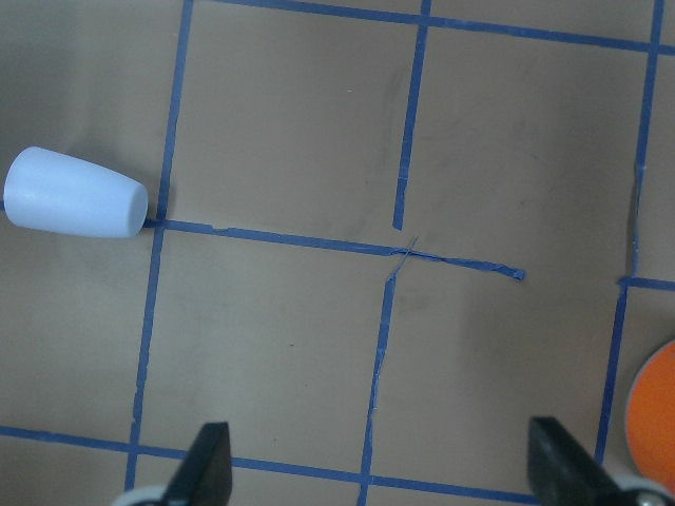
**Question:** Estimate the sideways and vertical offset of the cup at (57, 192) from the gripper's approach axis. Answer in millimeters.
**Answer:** Shift 268mm left and 84mm up.

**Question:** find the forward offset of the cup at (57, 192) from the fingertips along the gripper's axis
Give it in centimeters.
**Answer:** Roughly 28.6cm.

